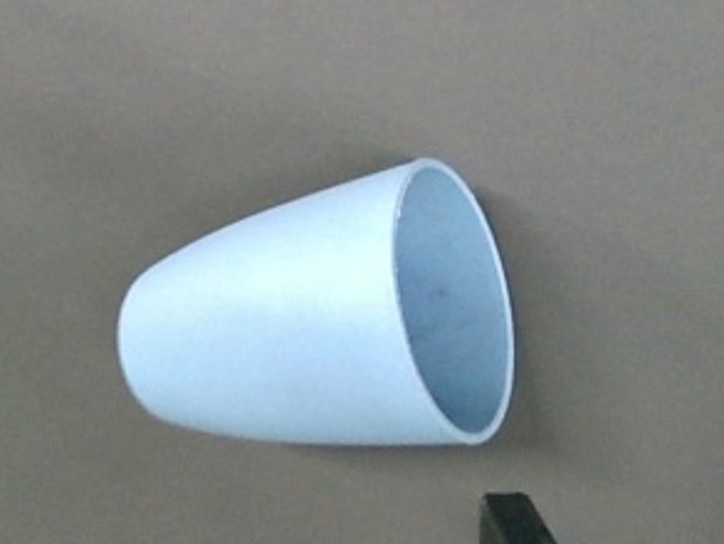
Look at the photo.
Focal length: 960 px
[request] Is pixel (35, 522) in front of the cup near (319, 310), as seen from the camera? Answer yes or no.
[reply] no
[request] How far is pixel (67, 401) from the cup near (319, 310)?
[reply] They're about 0.170 m apart.
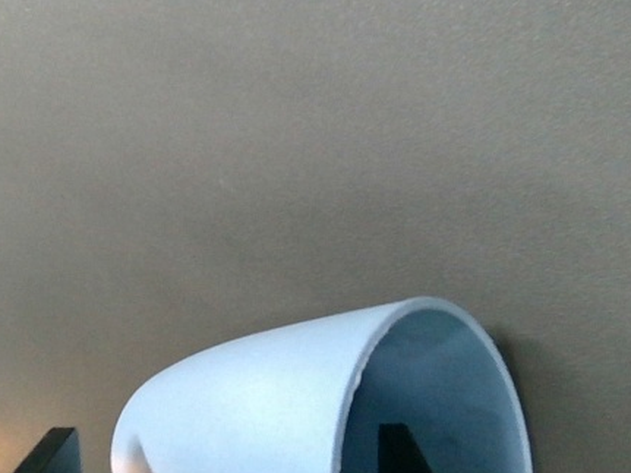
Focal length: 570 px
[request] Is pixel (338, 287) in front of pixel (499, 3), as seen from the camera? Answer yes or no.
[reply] no
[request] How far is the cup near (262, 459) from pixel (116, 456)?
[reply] They're about 0.071 m apart.
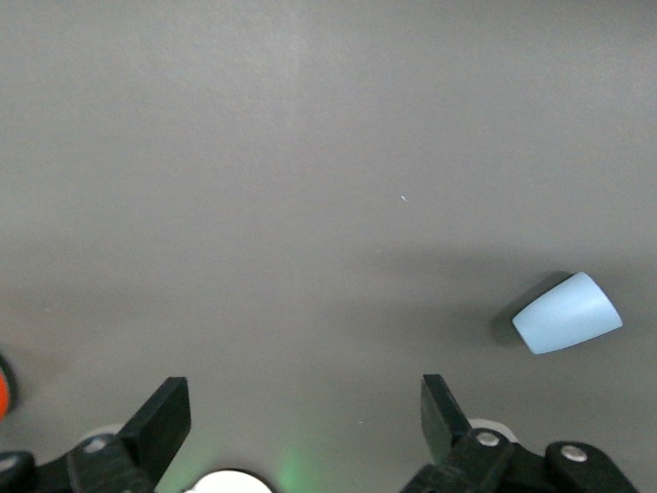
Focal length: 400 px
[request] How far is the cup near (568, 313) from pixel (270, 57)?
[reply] They're about 0.481 m apart.
